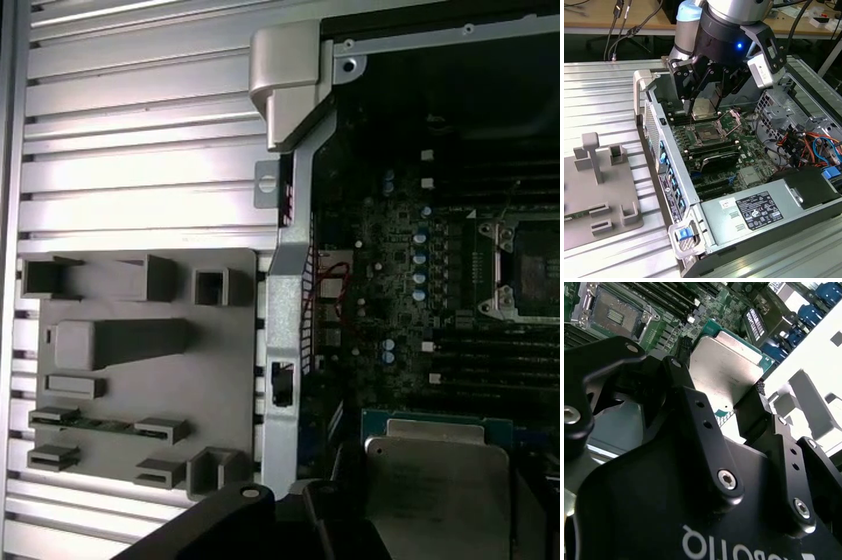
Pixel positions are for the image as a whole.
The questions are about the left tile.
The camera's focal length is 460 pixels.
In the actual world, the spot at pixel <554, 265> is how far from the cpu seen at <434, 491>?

about 233 millimetres

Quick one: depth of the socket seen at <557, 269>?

about 298 millimetres

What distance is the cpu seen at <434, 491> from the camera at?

about 118 millimetres

